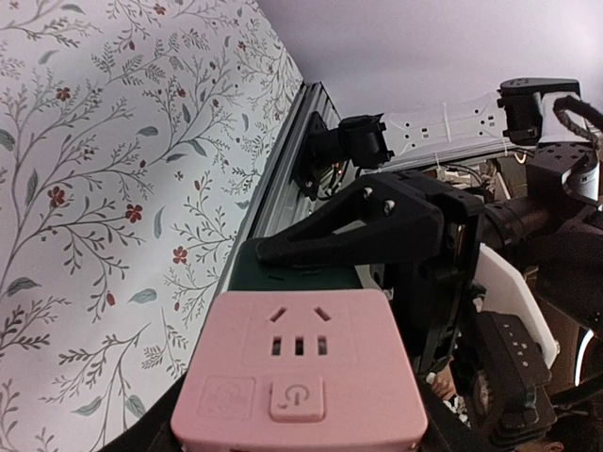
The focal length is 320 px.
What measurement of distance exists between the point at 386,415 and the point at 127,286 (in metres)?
0.242

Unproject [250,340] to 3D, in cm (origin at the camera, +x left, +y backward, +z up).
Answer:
(1.3, -8.2, -3.2)

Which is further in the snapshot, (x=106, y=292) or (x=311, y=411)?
(x=106, y=292)

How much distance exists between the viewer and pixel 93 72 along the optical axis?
0.754ft

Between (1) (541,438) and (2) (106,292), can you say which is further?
(2) (106,292)

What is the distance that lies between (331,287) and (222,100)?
338 mm

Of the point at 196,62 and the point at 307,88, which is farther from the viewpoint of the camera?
the point at 307,88

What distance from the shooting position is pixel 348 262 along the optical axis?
0.447 ft

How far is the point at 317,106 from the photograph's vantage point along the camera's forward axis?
2.118ft

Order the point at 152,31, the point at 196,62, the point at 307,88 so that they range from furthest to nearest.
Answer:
the point at 307,88
the point at 196,62
the point at 152,31

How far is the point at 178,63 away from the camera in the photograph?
1.067ft

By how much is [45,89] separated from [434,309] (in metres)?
0.311

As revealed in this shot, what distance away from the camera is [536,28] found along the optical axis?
46.4 cm

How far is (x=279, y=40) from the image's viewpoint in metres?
0.558

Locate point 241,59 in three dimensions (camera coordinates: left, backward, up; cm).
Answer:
(8.5, -43.8, 24.3)

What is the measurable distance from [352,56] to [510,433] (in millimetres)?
697

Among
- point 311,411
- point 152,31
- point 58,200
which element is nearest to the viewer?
point 311,411

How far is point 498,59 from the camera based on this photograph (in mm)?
552

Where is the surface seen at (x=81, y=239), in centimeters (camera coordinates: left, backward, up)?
(16.8, -21.0, -1.4)

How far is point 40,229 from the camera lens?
0.594ft

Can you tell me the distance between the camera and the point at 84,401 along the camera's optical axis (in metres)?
0.180

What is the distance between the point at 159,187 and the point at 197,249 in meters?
0.073

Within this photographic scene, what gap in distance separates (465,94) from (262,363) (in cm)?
77.2
